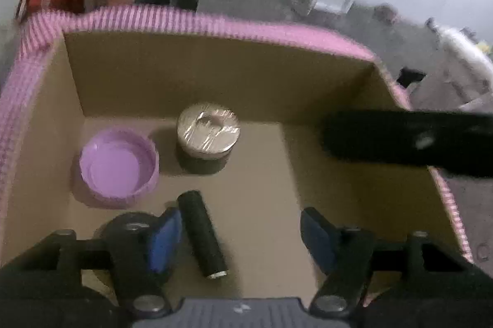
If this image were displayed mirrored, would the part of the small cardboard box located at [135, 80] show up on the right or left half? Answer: right
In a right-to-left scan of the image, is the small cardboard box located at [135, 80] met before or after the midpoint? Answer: after
